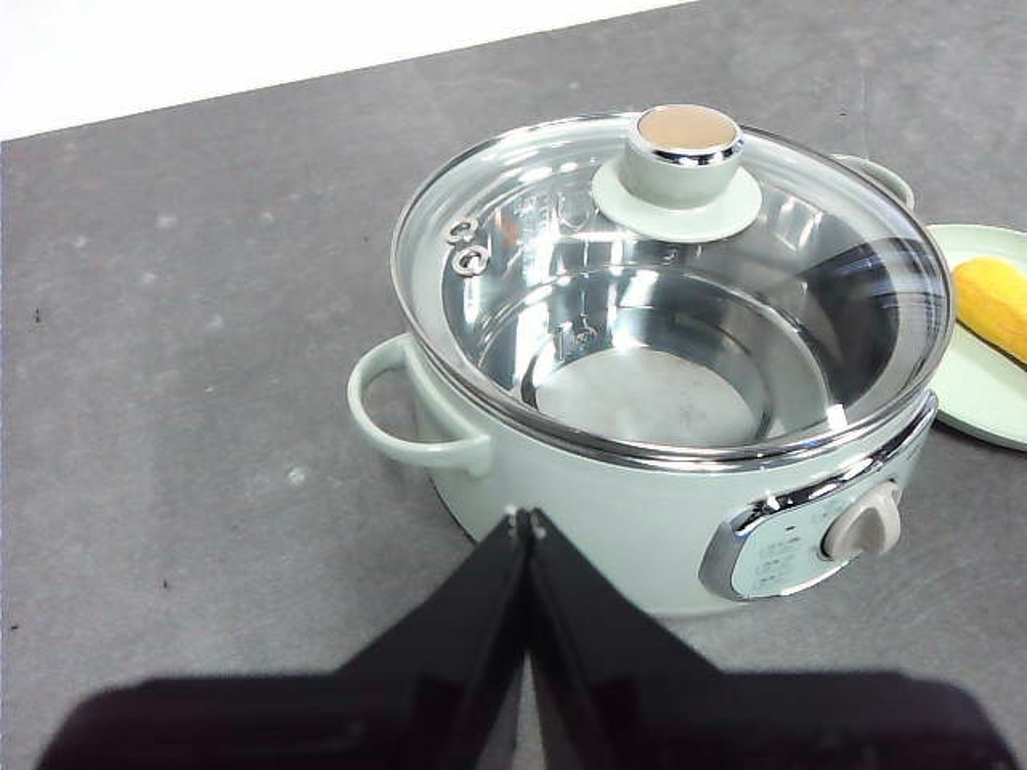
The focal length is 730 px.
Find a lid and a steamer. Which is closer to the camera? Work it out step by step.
Lid: at (674, 307), depth ≈ 40.9 cm
Steamer: at (642, 531), depth ≈ 28.0 cm
Depths: 28.0 < 40.9
Answer: steamer
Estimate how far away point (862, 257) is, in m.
0.334
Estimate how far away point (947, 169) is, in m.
0.596
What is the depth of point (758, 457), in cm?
25.3
